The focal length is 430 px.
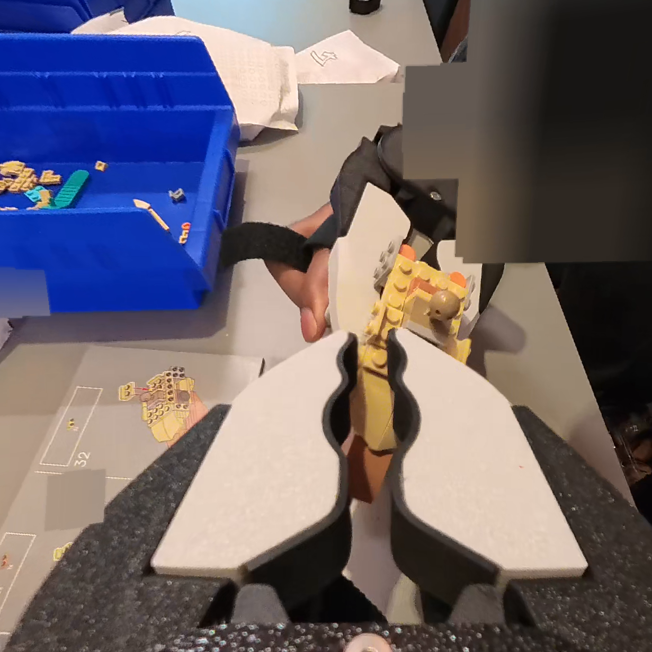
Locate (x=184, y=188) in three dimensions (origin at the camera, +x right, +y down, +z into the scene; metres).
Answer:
(-0.127, -0.124, 0.436)

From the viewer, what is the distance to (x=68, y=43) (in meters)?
0.392

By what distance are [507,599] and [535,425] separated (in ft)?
0.127

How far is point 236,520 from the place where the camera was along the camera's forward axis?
0.068 meters

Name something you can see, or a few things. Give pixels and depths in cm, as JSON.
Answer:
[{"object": "blue bin", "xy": [86, 248], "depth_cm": 28.8}, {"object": "instruction booklet", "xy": [114, 413], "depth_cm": 29.5}]

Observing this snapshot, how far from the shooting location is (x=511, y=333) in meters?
0.315

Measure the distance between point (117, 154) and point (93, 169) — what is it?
1.06 inches

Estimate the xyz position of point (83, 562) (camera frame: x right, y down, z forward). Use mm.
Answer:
(-35, 35, 64)

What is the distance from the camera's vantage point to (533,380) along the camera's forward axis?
0.952ft

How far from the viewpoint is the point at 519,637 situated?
4.5cm

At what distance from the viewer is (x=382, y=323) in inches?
5.77

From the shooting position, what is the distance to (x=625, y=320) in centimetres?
27.0

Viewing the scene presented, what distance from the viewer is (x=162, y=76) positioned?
0.404 meters
